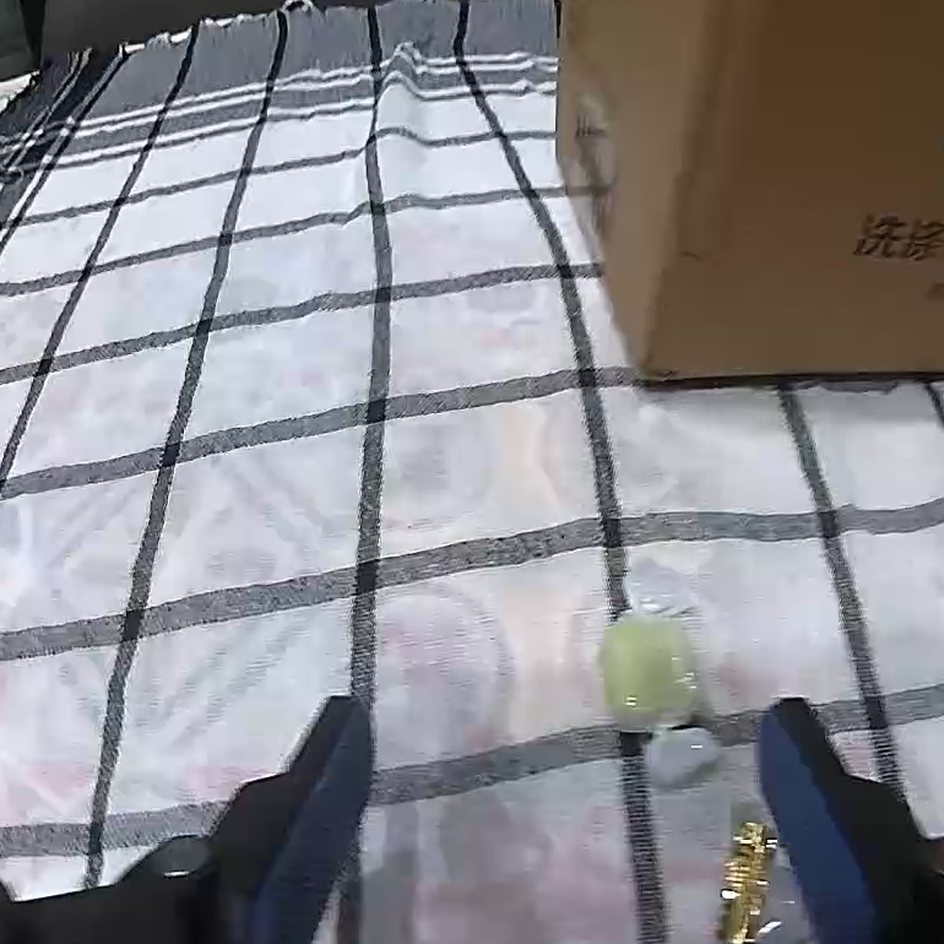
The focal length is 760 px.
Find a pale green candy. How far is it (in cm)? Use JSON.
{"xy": [645, 650], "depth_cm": 16.1}
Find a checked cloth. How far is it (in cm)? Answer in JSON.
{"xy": [237, 401], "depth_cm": 20.6}
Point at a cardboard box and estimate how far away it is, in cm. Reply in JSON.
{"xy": [869, 119], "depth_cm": 14.6}
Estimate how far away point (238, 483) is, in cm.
18.9
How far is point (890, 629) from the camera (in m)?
0.179
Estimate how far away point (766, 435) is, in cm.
21.2
